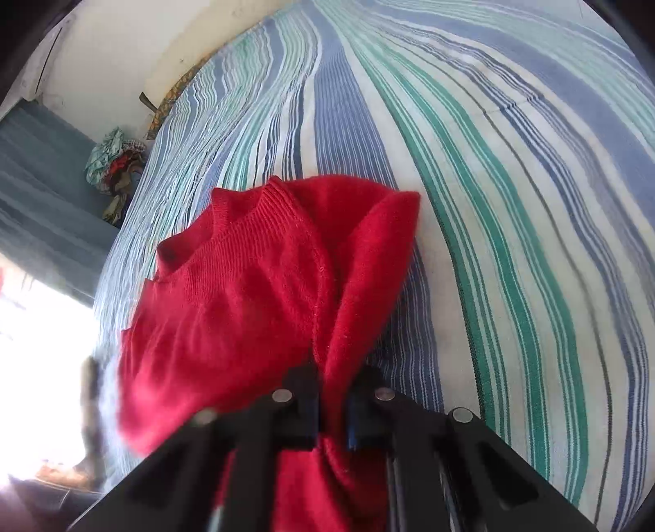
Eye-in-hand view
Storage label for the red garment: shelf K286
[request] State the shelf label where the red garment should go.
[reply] The red garment should go on shelf K286.
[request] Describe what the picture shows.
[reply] A dark gripper is at a red knitted garment lying on a bed with a blue, green and white striped cover, with a bright area at the lower left and some bundled fabric in the background.
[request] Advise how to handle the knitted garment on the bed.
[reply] Grip a thick fold of the fabric gently and lift it slowly so the knit doesn't snag or stretch.
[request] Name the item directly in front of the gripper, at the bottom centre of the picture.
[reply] It is a red knitted garment that looks like a sweater.
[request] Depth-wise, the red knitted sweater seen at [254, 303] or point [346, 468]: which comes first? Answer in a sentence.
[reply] The nearer one is point [346, 468].
